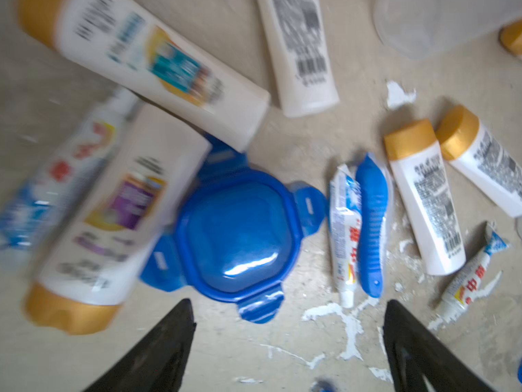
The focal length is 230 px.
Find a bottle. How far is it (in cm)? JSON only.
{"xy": [79, 16], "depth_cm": 11.0}
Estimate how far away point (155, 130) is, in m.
0.125
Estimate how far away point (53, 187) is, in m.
0.110
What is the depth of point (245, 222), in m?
0.157
